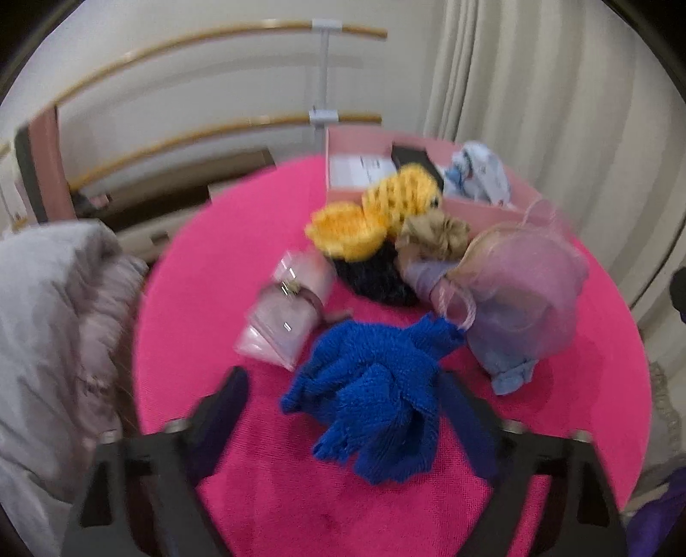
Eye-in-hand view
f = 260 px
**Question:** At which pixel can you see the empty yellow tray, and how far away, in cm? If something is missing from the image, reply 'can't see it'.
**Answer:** can't see it

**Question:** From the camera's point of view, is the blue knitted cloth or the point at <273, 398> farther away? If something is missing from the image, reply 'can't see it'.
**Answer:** The point at <273, 398>.

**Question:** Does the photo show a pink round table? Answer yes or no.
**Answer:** Yes.

